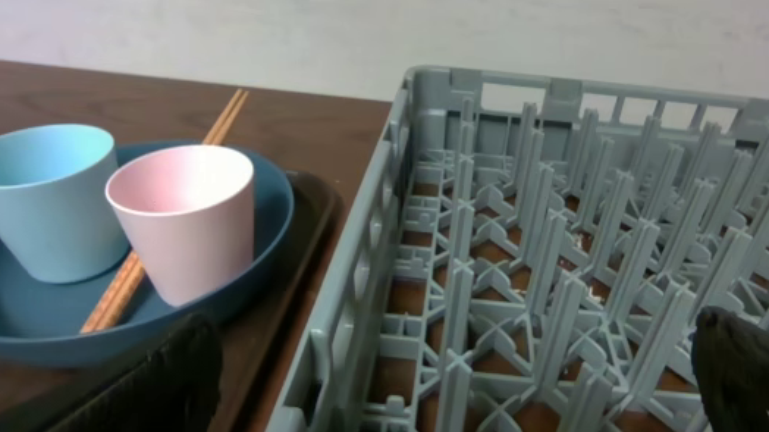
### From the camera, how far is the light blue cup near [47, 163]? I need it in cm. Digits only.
31.0

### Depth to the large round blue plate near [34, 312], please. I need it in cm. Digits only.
28.5

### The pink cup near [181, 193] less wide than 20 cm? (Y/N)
Y.

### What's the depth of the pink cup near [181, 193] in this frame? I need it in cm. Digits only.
30.6

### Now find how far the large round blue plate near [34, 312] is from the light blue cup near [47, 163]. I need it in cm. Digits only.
9.5

